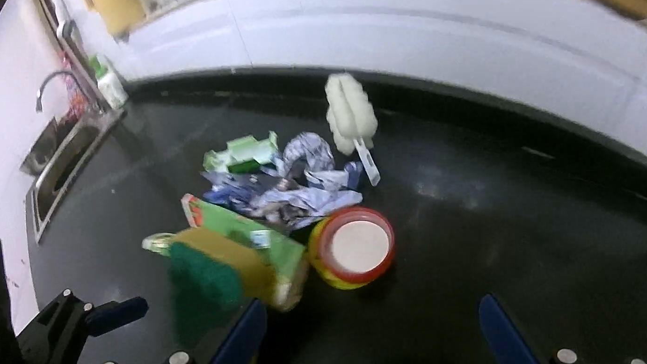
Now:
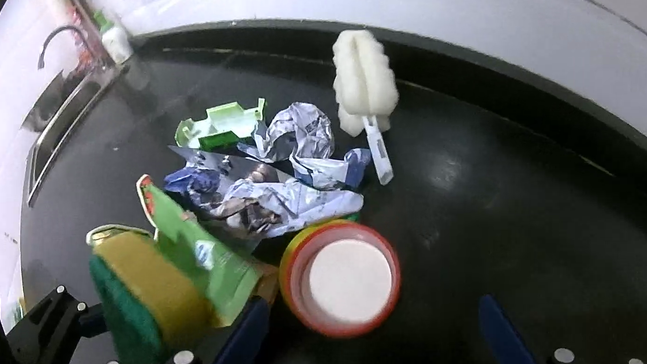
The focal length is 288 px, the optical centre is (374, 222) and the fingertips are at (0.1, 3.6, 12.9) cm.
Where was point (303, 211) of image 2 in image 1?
[321, 206]
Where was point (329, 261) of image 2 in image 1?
[344, 237]
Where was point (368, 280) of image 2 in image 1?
[373, 243]
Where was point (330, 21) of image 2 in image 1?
[317, 67]
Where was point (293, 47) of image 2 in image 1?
[287, 88]
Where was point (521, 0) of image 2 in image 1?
[464, 38]
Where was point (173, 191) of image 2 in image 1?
[218, 203]
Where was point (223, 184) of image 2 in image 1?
[255, 195]
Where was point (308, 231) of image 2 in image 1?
[326, 219]
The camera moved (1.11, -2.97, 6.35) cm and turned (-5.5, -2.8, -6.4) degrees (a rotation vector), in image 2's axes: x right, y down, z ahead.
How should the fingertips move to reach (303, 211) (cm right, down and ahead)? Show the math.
Same point in image 1: (321, 206)
Lens distortion: small
Corrected for the turn = (321, 206) rotated by (5.5, 2.8, 6.4) degrees = (339, 173)
Shift in y = 173 − 211 = -38 px
Pixels from centre = 173 − 222 = -49 px
Depth = (focal length × move down − pixels from centre × move ahead) / shift = (288 × (-2.97) − (-49) × 6.35) / (-38) = (-855.36 − (-311.15)) / (-38) = -544.21 / (-38) = 14.3 cm
Right of the camera = (x − centre x) × depth / focal length = (303 − 374) × 14.3 / 288 = -3.5 cm
Down from the camera = (y − centre y) × depth / focal length = (211 − 222) × 14.3 / 288 = -0.5 cm
Offset = (right, down, depth) − fingertips = (-3.5, -0.5, 14.3) − (0.1, 3.6, 12.9) = (-3.6, -4.1, 1.4) cm
Is that point where the fingertips would close? no
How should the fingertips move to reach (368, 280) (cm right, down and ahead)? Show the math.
Same point in image 1: (373, 243)
Lens distortion: small
Corrected for the turn = (373, 243) rotated by (5.5, 2.8, 6.4) degrees = (386, 216)
Shift in y = 216 − 280 = -64 px
Pixels from centre = 216 − 222 = -6 px
Depth = (focal length × move down − pixels from centre × move ahead) / shift = (288 × (-2.97) − (-6) × 6.35) / (-64) = (-855.36 − (-38.1)) / (-64) = -817.26 / (-64) = 12.8 cm
Right of the camera = (x − centre x) × depth / focal length = (368 − 374) × 12.8 / 288 = -0.3 cm
Down from the camera = (y − centre y) × depth / focal length = (280 − 222) × 12.8 / 288 = 2.6 cm
Offset = (right, down, depth) − fingertips = (-0.3, 2.6, 12.8) − (0.1, 3.6, 12.9) = (-0.4, -1.0, -0.1) cm
Is that point where the fingertips would close? maybe
